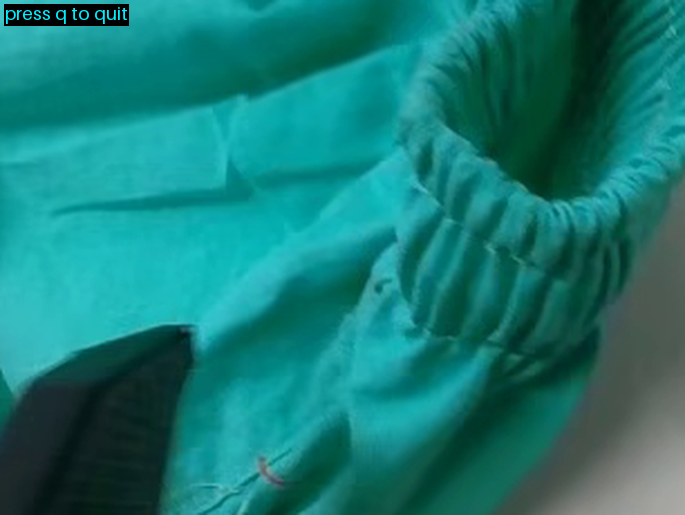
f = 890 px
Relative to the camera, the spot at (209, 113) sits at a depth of 0.170 m.
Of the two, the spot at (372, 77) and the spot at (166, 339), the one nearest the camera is the spot at (166, 339).
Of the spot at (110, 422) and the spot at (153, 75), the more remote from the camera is the spot at (153, 75).
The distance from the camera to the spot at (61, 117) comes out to 0.169 m.
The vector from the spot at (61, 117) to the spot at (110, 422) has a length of 0.106 m.
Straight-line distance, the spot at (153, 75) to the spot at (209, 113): 0.012 m.
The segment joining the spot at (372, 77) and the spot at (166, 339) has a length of 0.086 m.
